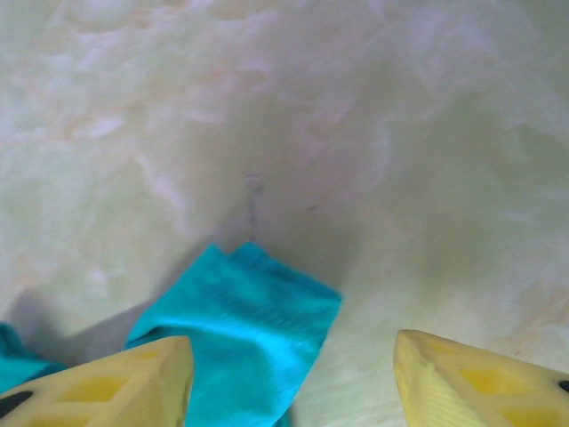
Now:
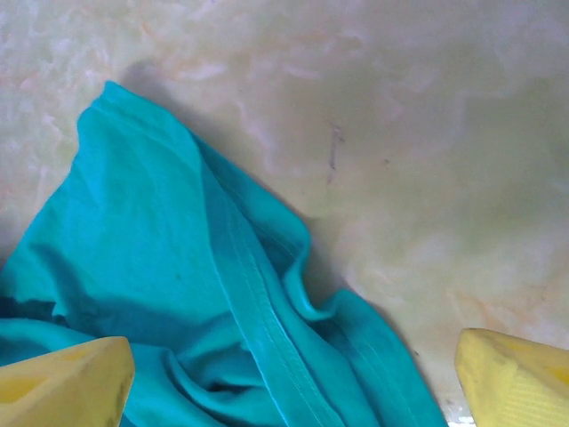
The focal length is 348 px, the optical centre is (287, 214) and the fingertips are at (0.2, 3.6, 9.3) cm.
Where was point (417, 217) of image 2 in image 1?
[357, 270]
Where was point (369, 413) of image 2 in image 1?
out of view
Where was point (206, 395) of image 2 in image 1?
out of view
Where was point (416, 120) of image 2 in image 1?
[338, 156]
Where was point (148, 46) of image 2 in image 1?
[36, 106]
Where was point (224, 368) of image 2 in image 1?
out of view
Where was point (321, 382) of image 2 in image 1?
out of view
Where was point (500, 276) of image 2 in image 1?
[463, 333]
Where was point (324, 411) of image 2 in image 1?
out of view
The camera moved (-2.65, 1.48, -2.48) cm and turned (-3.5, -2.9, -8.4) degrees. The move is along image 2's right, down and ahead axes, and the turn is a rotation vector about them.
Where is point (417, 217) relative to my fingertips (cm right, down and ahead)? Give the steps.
In image 1: (357, 270)
Lens distortion: small
Corrected for the turn = (357, 270) rotated by (3.5, 2.9, 8.4) degrees = (367, 260)
Parallax in x = 367 - 417 = -50 px
Pixels from centre = 367 - 287 = 80 px
Depth = (focal length × move right - pixels from centre × move ahead) / parallax = (348 × (-2.65) - 80 × (-2.48)) / (-50) = (-922.2 - (-198.4)) / (-50) = -723.8 / (-50) = 14.5 cm
Right of the camera = (x - centre x) × depth / focal length = (417 - 287) × 14.5 / 348 = 5.4 cm
Down from the camera = (y - centre y) × depth / focal length = (217 - 214) × 14.5 / 348 = 0.1 cm
From the fingertips = (right, down, depth) - fingertips = (5.4, 0.1, 14.5) - (0.2, 3.6, 9.3) = (5.2, -3.5, 5.2) cm
Between the fingers? no
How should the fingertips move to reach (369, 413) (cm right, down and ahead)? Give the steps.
In image 1: out of view, so can't triangulate
Depth ≈ 14.1 cm
Right of the camera ≈ 3.4 cm
Down from the camera ≈ 8.2 cm
From the fingertips = (right, down, depth) - fingertips = (3.4, 8.2, 14.1) - (0.2, 3.6, 9.3) = (3.2, 4.6, 4.8) cm
Between the fingers? no
